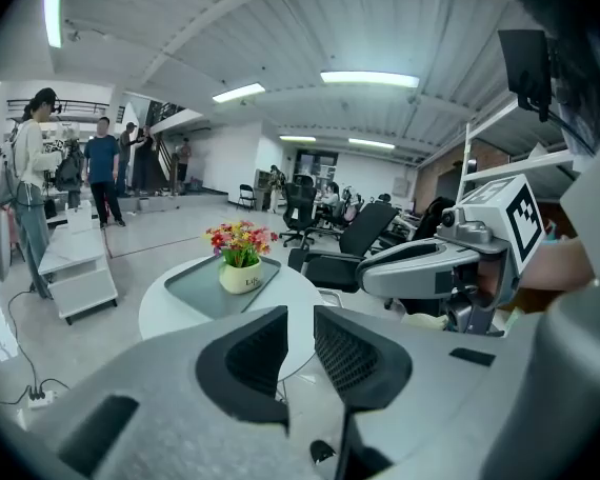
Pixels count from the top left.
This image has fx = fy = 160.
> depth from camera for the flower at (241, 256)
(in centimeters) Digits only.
39.7
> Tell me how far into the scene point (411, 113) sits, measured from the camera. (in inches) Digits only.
85.3
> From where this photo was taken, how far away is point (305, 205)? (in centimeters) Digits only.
241.1
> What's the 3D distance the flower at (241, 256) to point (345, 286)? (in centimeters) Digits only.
82.7
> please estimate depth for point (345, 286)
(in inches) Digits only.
40.5
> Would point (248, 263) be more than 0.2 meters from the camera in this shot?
Yes.
